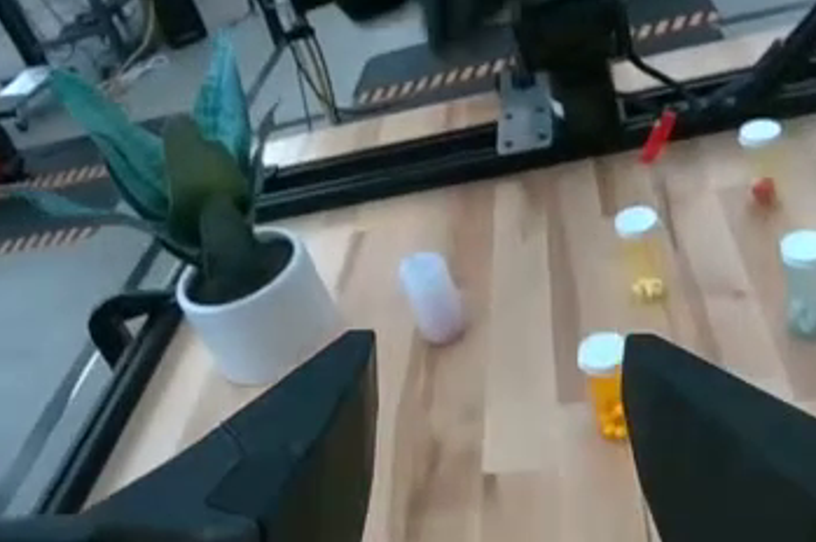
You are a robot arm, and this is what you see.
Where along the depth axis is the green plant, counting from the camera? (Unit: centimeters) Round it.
45 centimeters
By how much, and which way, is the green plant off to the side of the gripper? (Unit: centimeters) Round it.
Left by 16 centimeters
